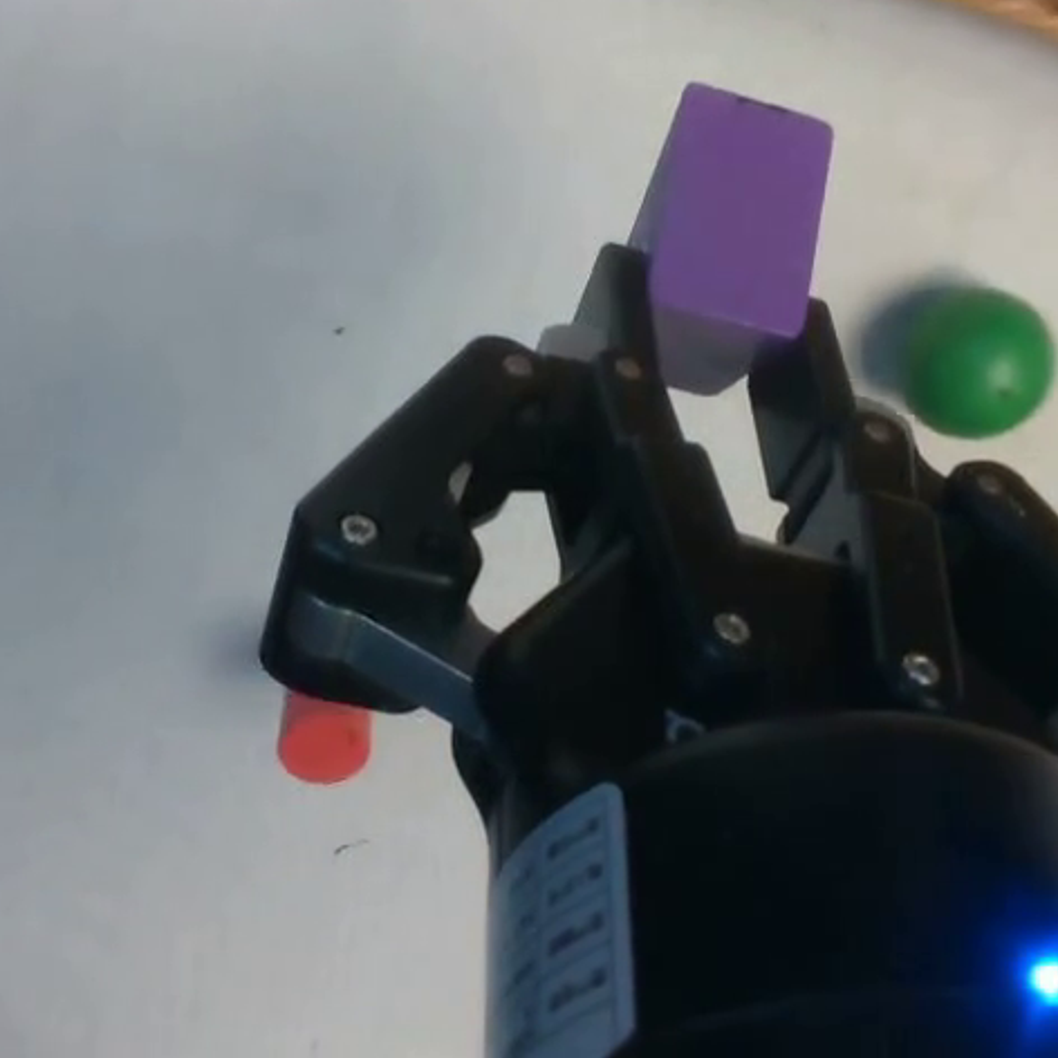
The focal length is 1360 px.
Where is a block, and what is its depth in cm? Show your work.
Pixel: (738, 218)
Opposite edges: (683, 389), (768, 106)
Size in pixels = sqrt((768 - 683)^2 + (389 - 106)^2) = 295 px
True size: about 4.7 cm
Depth = focal length * true size / size in pixels = 1360 * 4.7 / 295 = 21.7 cm
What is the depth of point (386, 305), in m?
0.397
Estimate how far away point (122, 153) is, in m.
0.368
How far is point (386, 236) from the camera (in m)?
0.384
